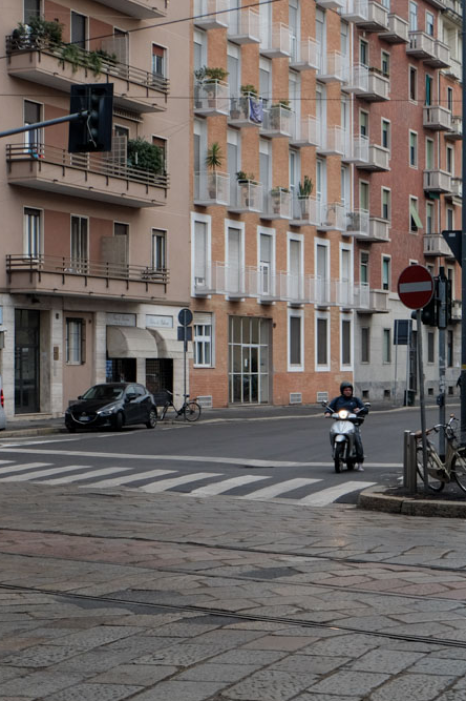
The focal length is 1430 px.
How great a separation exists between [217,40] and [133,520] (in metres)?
36.6

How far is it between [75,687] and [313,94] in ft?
170

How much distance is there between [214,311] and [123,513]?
1335 inches

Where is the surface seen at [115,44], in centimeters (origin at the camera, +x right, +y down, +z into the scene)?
(-376, -979, 4546)

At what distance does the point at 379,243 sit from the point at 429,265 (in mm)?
7984

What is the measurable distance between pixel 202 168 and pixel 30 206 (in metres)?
10.2

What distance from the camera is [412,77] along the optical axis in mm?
68407

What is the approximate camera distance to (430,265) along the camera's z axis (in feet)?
234

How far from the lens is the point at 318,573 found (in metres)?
11.5

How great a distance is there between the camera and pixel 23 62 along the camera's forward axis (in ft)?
130

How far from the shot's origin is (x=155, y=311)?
47268 millimetres

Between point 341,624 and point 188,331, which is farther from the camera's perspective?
point 188,331

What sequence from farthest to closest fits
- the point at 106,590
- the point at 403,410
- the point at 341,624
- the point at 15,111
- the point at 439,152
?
the point at 439,152 → the point at 403,410 → the point at 15,111 → the point at 106,590 → the point at 341,624

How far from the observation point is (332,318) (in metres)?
59.7

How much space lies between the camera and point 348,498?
18.9 metres

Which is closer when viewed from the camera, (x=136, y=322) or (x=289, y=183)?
(x=136, y=322)

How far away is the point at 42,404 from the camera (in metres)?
41.9

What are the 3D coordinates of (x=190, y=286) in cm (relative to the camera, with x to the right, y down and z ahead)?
(-146, -221, 4922)

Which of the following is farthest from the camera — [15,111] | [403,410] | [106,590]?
[403,410]

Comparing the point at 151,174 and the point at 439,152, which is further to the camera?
the point at 439,152

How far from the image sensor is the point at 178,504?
18.1 meters

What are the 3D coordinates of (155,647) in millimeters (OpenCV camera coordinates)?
(-431, 1664, 8146)

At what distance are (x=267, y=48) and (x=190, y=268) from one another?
9.81 m
